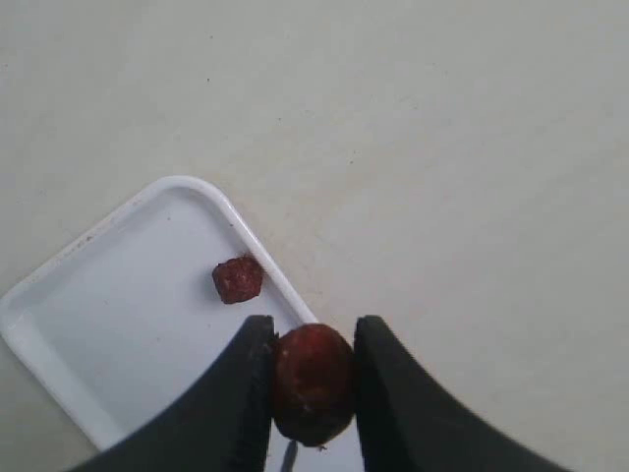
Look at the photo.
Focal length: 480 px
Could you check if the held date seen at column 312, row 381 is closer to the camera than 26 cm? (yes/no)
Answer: Yes.
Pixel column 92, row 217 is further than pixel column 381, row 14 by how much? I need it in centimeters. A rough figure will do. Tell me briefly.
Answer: About 7 cm further away.
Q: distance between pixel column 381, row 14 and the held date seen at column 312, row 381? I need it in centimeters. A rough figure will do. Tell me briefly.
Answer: Best guess: 18 cm.
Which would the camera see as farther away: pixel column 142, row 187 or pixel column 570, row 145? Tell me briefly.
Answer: That would be pixel column 142, row 187.
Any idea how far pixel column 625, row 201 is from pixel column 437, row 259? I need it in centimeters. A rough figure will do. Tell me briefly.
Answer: Approximately 9 cm.
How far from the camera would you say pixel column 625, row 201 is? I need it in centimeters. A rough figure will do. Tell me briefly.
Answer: Around 23 cm.
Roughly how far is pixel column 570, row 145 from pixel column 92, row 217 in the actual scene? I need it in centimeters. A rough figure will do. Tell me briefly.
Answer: It's about 26 cm.
